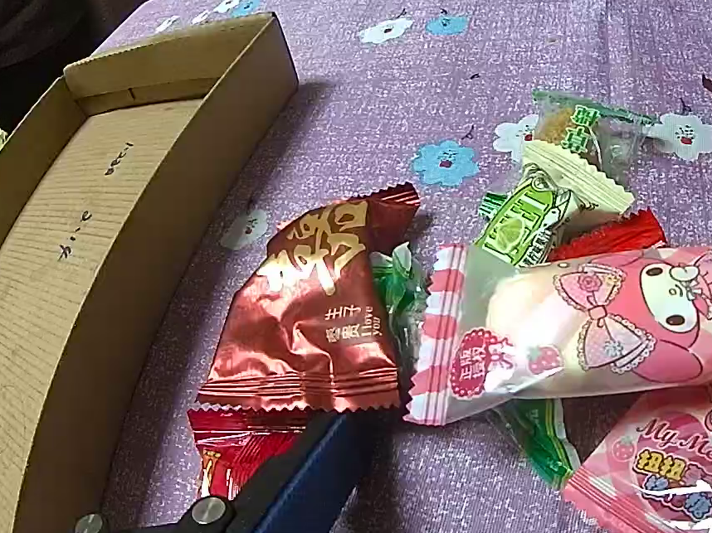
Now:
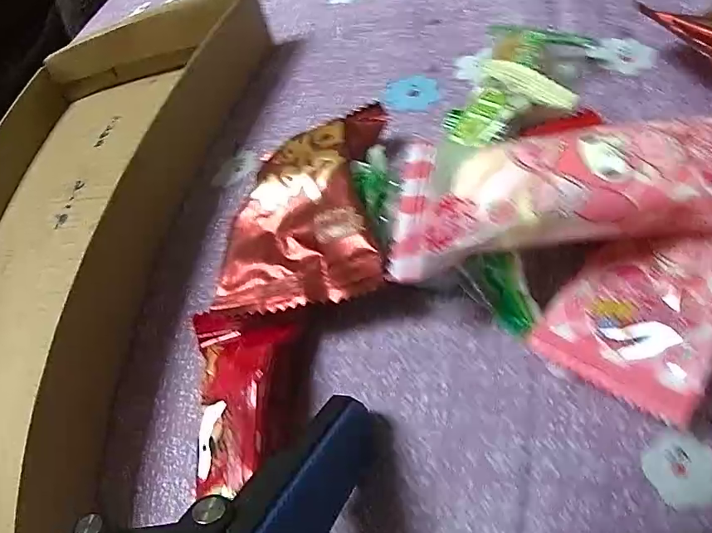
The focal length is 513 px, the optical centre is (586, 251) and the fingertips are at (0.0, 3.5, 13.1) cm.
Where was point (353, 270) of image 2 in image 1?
[365, 381]
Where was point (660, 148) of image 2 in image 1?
out of view
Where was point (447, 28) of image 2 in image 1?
[488, 85]
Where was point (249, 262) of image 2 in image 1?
[247, 348]
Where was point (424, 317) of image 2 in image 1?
[444, 441]
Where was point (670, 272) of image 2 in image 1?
out of view
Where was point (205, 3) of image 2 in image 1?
[229, 30]
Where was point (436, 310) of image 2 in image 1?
[458, 436]
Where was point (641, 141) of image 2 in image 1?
[711, 276]
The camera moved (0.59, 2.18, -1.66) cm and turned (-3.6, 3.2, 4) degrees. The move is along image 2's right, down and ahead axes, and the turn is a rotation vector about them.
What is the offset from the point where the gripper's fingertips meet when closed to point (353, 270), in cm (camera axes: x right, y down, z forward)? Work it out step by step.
In image 1: (365, 381)
Lens distortion: too large to triangulate
Depth by eye ≈ 11.1 cm
Right of the camera ≈ -5.4 cm
Down from the camera ≈ 0.5 cm
From the fingertips = (right, down, depth) - fingertips = (-5.4, 0.5, 11.1) - (0.0, 3.5, 13.1) = (-5.4, -3.0, -2.0) cm
Between the fingers? no
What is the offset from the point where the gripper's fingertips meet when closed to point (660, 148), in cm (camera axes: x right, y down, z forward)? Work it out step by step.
In image 1: out of view, so can't triangulate
Depth by eye ≈ 11.2 cm
Right of the camera = (x - centre x) * depth / focal length = (660 - 586) * 11.2 / 513 = 1.6 cm
Down from the camera = (y - centre y) * depth / focal length = (148 - 251) * 11.2 / 513 = -2.2 cm
From the fingertips = (right, down, depth) - fingertips = (1.6, -2.2, 11.2) - (0.0, 3.5, 13.1) = (1.6, -5.7, -1.9) cm
Between the fingers? no
